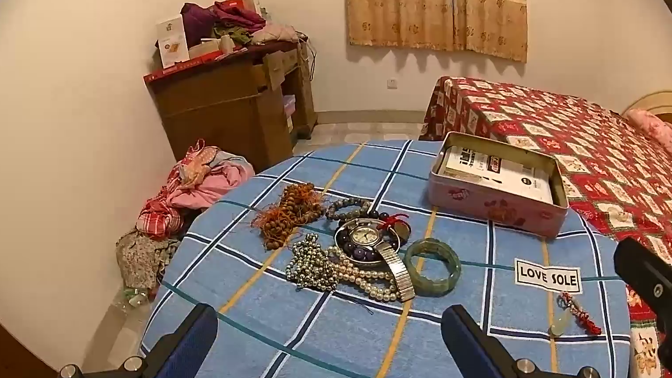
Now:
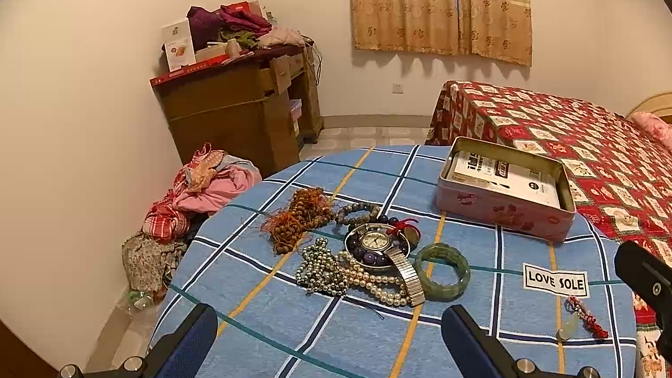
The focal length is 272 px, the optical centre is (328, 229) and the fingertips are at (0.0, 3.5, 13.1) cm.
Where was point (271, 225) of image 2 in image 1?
[261, 221]
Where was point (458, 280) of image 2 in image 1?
[448, 275]
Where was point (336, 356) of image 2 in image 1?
[326, 351]
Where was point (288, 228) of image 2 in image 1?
[278, 224]
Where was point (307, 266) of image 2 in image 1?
[297, 262]
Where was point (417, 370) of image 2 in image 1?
[407, 365]
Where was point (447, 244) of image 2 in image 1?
[437, 239]
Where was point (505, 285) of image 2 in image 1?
[496, 280]
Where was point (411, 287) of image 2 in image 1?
[400, 282]
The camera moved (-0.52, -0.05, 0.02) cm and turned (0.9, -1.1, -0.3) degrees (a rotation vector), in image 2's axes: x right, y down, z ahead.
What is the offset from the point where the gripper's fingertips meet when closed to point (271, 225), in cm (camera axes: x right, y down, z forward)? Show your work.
In image 1: (261, 221)
Lens distortion: small
Without the rotation = (261, 221) rotated by (-0.9, 1.1, 0.3) degrees = (267, 225)
Parallax in x = 267 - 271 = -4 px, too small to triangulate
Estimated depth ~ 34.2 cm
Right of the camera ~ -7.4 cm
Down from the camera ~ -0.5 cm
From the fingertips = (right, down, depth) - fingertips = (-7.4, -0.5, 34.2) - (0.0, 3.5, 13.1) = (-7.4, -4.0, 21.1) cm
If I closed now, would that point be between the fingertips? no
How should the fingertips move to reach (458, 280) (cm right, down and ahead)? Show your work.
In image 1: (448, 275)
Lens distortion: too large to triangulate
Estimated depth ~ 25.7 cm
Right of the camera ~ 13.5 cm
Down from the camera ~ 5.4 cm
From the fingertips = (right, down, depth) - fingertips = (13.5, 5.4, 25.7) - (0.0, 3.5, 13.1) = (13.5, 1.9, 12.6) cm
If I closed now, would that point be between the fingertips? no
